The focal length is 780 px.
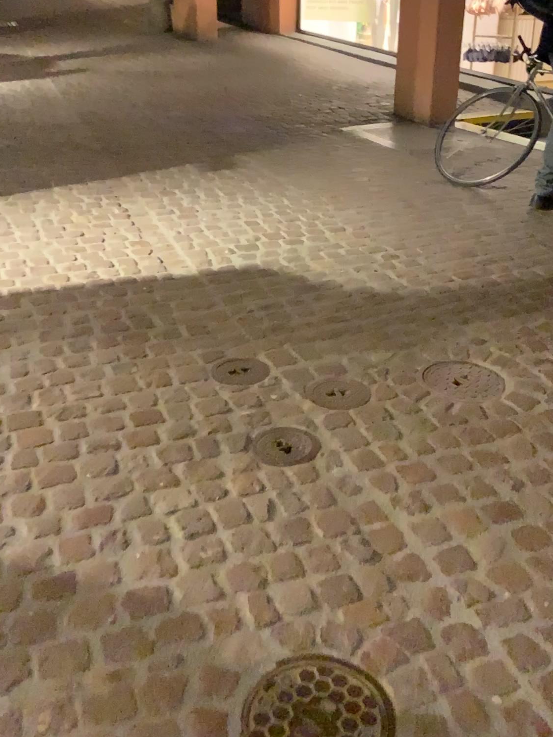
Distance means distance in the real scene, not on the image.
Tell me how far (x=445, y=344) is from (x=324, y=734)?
1.66m

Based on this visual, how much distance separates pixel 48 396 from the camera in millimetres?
2478

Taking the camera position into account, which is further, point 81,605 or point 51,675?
point 81,605

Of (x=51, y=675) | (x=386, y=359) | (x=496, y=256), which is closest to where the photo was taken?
(x=51, y=675)

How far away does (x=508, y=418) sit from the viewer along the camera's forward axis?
242cm

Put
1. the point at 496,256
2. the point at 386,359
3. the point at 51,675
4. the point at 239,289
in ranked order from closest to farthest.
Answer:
the point at 51,675 < the point at 386,359 < the point at 239,289 < the point at 496,256

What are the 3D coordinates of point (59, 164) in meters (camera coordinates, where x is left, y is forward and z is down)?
(1.32, 4.73, -1.24)

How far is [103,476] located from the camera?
2.13 metres

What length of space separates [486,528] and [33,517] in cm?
113

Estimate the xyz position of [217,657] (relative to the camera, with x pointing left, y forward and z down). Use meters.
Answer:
(0.12, 1.62, 0.58)

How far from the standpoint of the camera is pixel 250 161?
4.89 meters

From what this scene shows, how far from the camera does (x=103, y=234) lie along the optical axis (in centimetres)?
379

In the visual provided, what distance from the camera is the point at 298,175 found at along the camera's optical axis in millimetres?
4666

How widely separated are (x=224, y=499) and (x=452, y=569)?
23.6 inches

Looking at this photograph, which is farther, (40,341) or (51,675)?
(40,341)

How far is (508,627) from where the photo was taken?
1.70 meters

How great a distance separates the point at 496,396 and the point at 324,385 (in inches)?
22.2

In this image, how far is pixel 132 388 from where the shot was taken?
100 inches

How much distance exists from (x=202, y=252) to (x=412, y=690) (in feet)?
8.03

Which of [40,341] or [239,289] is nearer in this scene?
[40,341]

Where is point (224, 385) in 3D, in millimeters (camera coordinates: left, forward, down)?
(170, 2584, 54)

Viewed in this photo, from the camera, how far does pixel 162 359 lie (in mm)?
2721

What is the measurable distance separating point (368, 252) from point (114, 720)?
8.47ft
